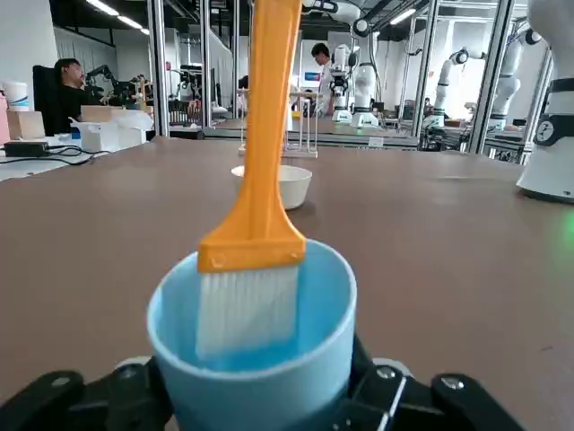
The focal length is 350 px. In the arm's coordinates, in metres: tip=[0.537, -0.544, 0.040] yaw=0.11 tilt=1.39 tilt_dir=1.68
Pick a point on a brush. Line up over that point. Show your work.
Brush: at (258, 179)
Spot straight below the gripper: (268, 411)
Gap right in the picture ≈ -0.004 m
Gap up in the picture ≈ -0.026 m (measured parallel to the ground, though from here the point appears above the landing spot)
Picture right, in the arm's axes = (cos(yaw), sin(yaw)) = (cos(0.11), sin(0.11)) = (0.994, 0.110)
Picture up, in the arm's axes = (-sin(yaw), cos(yaw)) = (-0.110, 0.994)
Move = gap right × picture right + gap up × picture up = -0.004 × (0.994, 0.110) + (-0.026) × (-0.110, 0.994) = (-0.001, -0.026) m
Goal = tip + move = (0.537, -0.544) + (-0.001, -0.026) = (0.536, -0.570) m
Length of the move = √((-0.001)² + (-0.026)²) = 0.026 m
Lined up already (within 0.02 m)? 0.026 ≥ 0.02, so no
